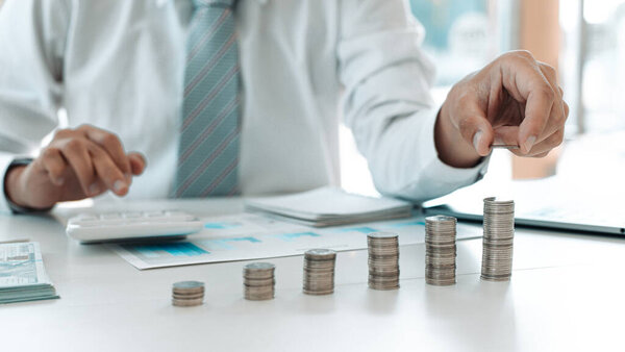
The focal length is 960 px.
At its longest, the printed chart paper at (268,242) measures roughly 30.1 centimeters.
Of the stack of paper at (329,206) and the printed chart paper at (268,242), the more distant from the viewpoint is the stack of paper.
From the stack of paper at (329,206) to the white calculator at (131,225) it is 22.3 centimeters.
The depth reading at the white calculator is 76.2 centimeters.
